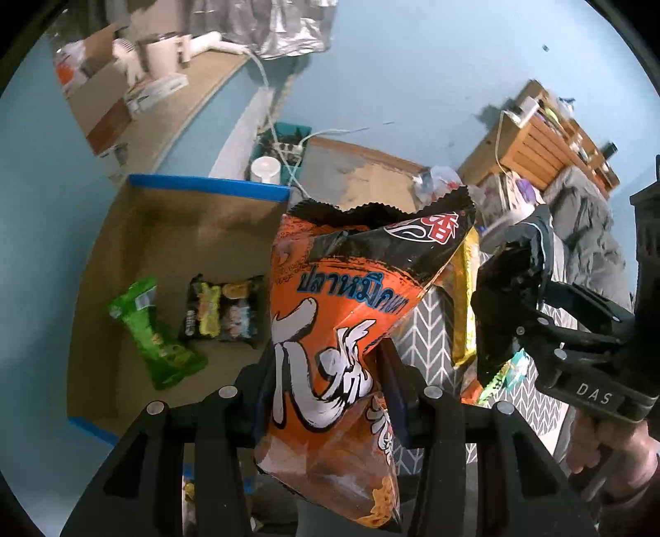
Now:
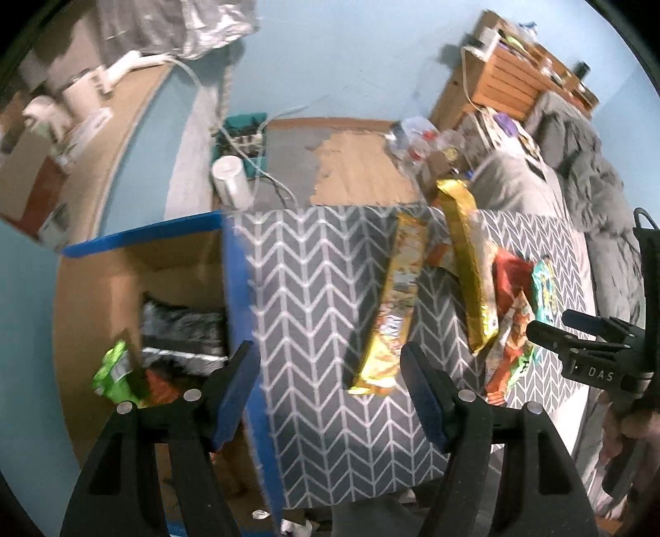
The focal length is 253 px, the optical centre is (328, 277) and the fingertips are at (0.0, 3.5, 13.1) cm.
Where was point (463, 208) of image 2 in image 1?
[468, 240]
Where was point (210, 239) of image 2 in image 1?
[267, 210]
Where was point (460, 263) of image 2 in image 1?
[456, 287]
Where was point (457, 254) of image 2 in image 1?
[455, 279]
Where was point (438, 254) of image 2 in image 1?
[440, 275]
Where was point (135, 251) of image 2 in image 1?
[200, 199]
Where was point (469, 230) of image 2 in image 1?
[469, 258]
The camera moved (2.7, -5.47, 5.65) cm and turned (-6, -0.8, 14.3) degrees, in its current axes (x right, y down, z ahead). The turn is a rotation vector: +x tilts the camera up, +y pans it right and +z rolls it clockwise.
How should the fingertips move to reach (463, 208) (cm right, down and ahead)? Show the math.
Same point in image 1: (468, 240)
Lens distortion: significant, but it mostly cancels in the depth
Corrected for the turn = (468, 240) rotated by (6, 0.8, -14.3) degrees = (459, 177)
Shift in y = 177 - 208 = -31 px
Pixels from centre = 177 - 277 = -100 px
Depth = (focal length * move down - pixels from centre * move ahead) / shift = (253 * (-5.47) - (-100) * 5.65) / (-31) = (-1383.91 - (-565)) / (-31) = -818.91 / (-31) = 26.4 cm
Right of the camera: about 16.3 cm
Down from the camera: about -8.3 cm
Offset = (right, down, depth) - fingertips = (16.3, -8.3, 26.4) - (0.0, 3.5, 13.1) = (16.3, -11.8, 13.3) cm
Between the fingers? no
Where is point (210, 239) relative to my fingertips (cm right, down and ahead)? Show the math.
Same point in image 1: (267, 210)
Lens distortion: too large to triangulate
Depth: about 22.5 cm
Right of the camera: about -11.4 cm
Down from the camera: about -3.7 cm
Offset = (right, down, depth) - fingertips = (-11.4, -3.7, 22.5) - (0.0, 3.5, 13.1) = (-11.4, -7.2, 9.4) cm
Between the fingers? no
